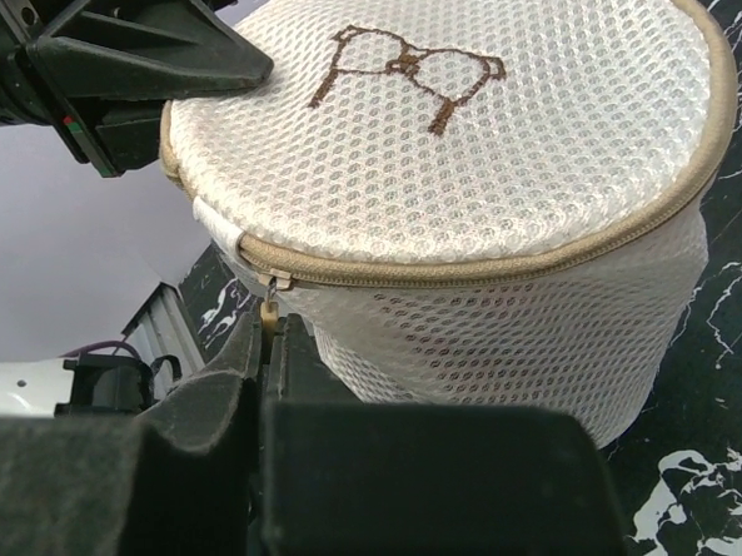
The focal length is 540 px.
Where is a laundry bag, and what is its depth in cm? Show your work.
Position in the image: (452, 180)
Edge pixels: (163, 116), (701, 215)
Span in pixels = √((701 − 163)² + (215 − 116)²) = 547 px
Physical span ≈ 15.3 cm
Distance = focal length × physical span ÷ span in pixels = 540 × 15.3 ÷ 547 = 15.1 cm
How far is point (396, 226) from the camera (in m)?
0.135
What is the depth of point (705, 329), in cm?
28.7
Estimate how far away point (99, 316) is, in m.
0.745
